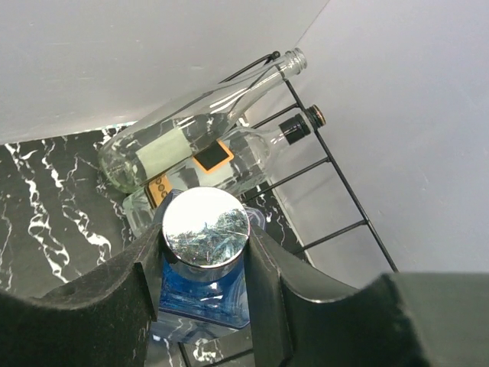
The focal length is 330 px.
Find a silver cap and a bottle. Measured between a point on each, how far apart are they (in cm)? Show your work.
Silver cap: at (205, 223), depth: about 12.7 cm
Bottle: at (180, 129), depth: about 46.3 cm
Gap across the image: about 10.1 cm
Depth gap = 46.3 - 12.7 = 33.6 cm
Straight-line distance = sqrt(gap across the image^2 + depth gap^2) = sqrt(10.1^2 + 33.6^2) = 35.1 cm
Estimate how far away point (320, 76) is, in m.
0.523
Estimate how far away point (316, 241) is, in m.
0.573
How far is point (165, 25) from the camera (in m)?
0.428
